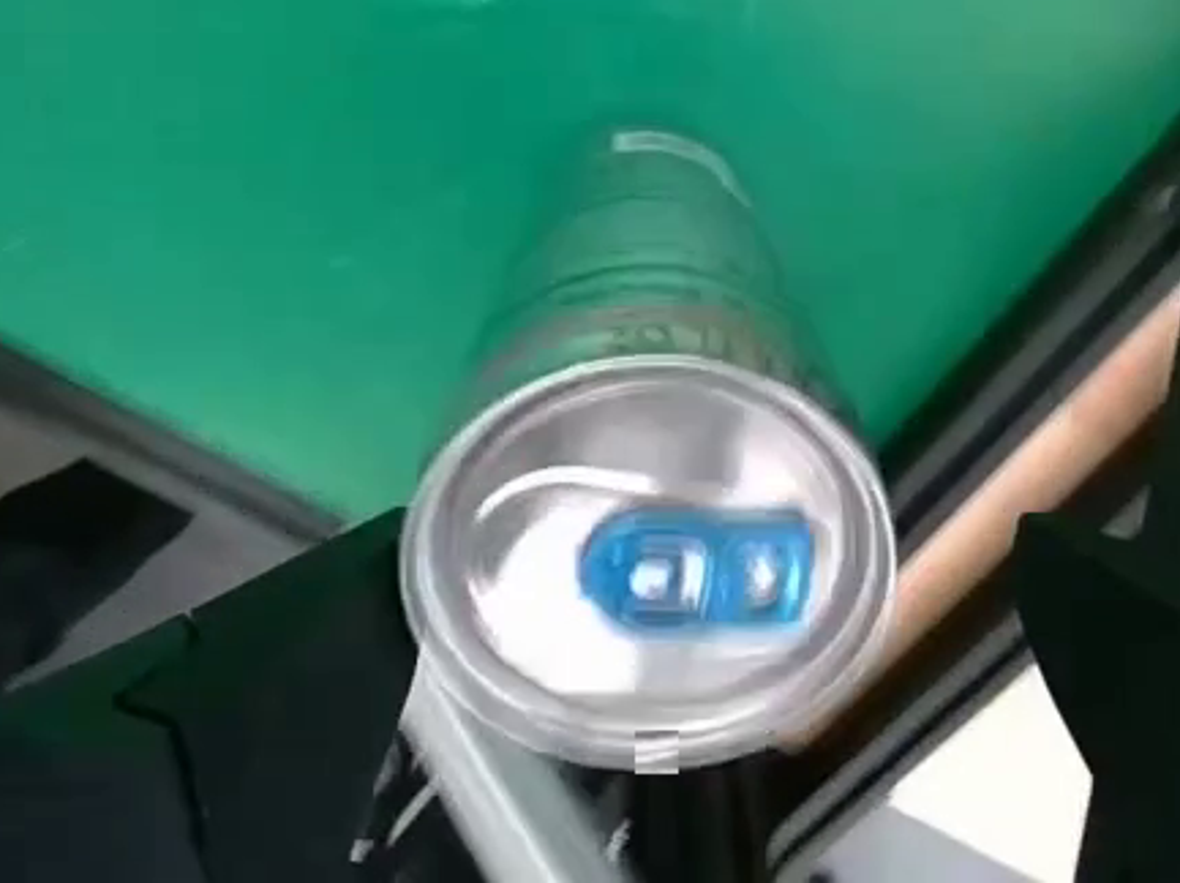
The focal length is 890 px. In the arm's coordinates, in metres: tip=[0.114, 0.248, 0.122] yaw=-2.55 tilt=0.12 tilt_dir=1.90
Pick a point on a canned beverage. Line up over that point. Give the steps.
Canned beverage: pixel (649, 543)
Spot straight below the gripper: (732, 546)
Offset right in the picture ≈ -0.010 m
Offset up in the picture ≈ 0.014 m
Picture right, in the arm's axes = (cos(yaw), sin(yaw)) = (cos(-2.55), sin(-2.55)) = (-0.830, -0.558)
Picture up, in the arm's axes = (-sin(yaw), cos(yaw)) = (0.558, -0.830)
Move = offset right × picture right + offset up × picture up = -0.010 × (-0.830, -0.558) + 0.014 × (0.558, -0.830) = (0.016, -0.006) m
New position = tip + move = (0.114, 0.248) + (0.016, -0.006) = (0.130, 0.242) m
Distance to move = √(0.016² + (-0.006)²) = 0.017 m
Lined up to begin with (within 0.02 m)? 0.017 < 0.02, so yes
